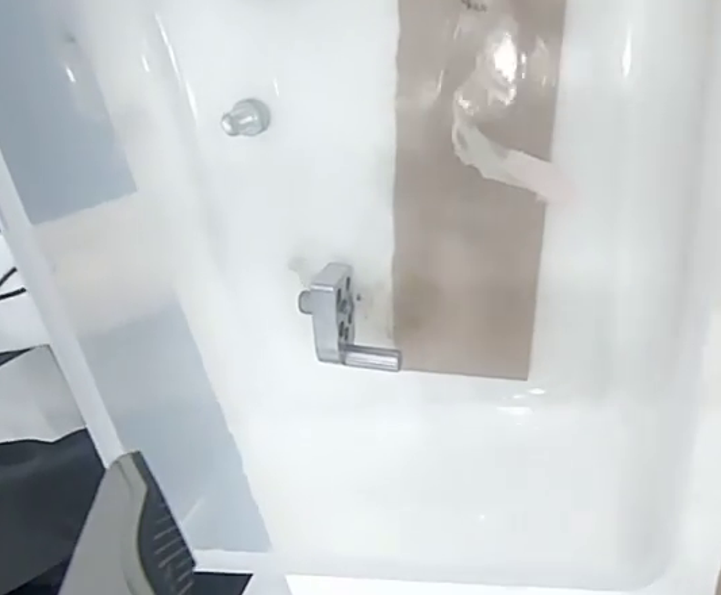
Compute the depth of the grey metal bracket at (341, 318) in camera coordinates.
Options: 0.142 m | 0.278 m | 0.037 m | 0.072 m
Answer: 0.278 m
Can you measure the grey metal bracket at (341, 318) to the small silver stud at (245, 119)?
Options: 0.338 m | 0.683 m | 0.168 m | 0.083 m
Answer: 0.083 m
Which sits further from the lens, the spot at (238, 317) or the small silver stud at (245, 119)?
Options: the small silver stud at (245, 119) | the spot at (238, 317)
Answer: the spot at (238, 317)
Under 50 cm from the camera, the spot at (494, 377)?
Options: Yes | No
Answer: Yes
